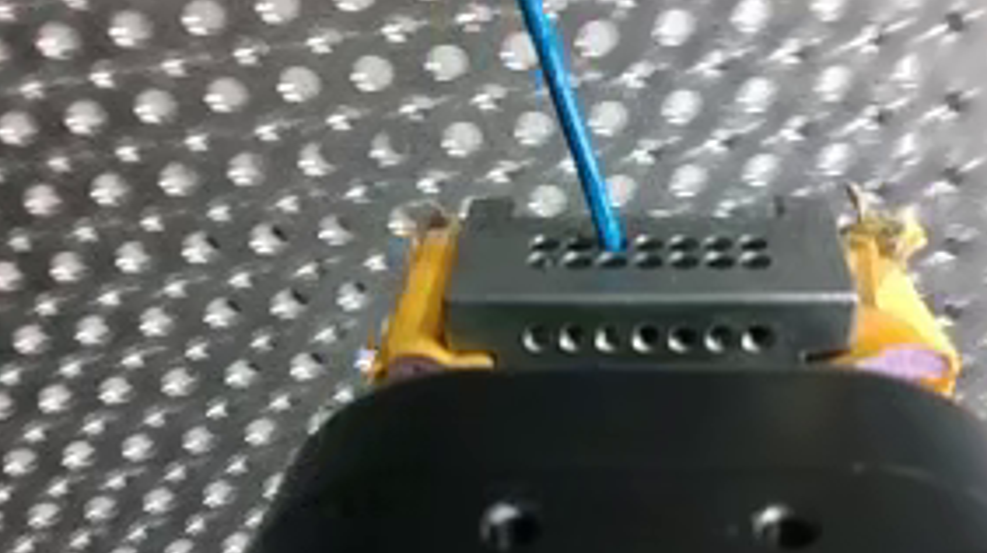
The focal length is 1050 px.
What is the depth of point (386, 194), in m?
0.295
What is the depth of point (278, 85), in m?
0.282
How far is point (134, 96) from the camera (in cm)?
28.4
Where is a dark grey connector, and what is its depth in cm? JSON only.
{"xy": [642, 320], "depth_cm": 12.1}
